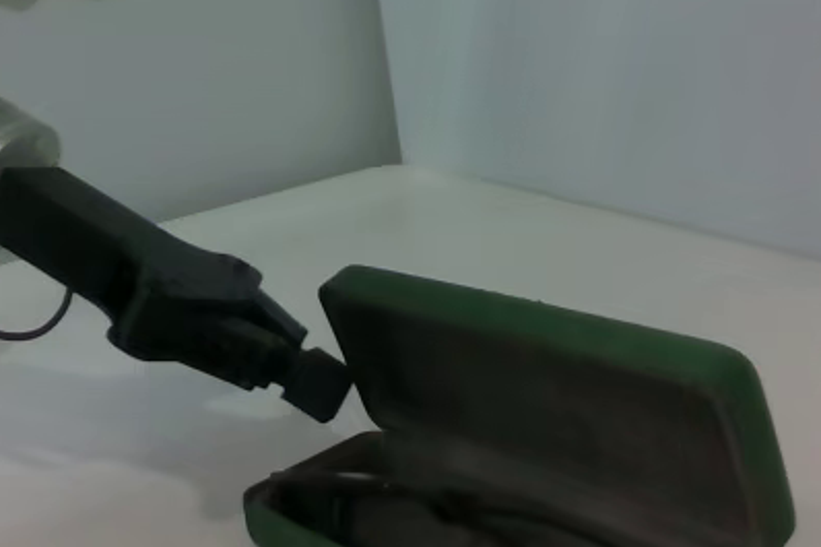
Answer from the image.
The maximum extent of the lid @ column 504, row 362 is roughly 6.1 inches.
